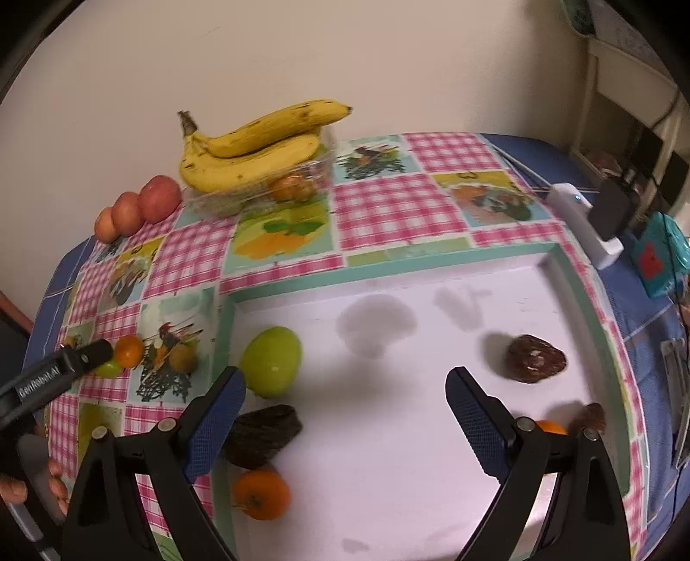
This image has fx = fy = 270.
What's the range from the camera to pixel (131, 382)?
(A) 117 mm
(B) 201 mm
B
In the actual world, pixel (534, 297) is how far from pixel (520, 281) (mm)?
19 mm
What's the depth to pixel (168, 273)?
(A) 264 mm
(B) 127 mm
A
Can you tell how far pixel (406, 319) is from the camera?
(A) 193 mm
(B) 283 mm
A
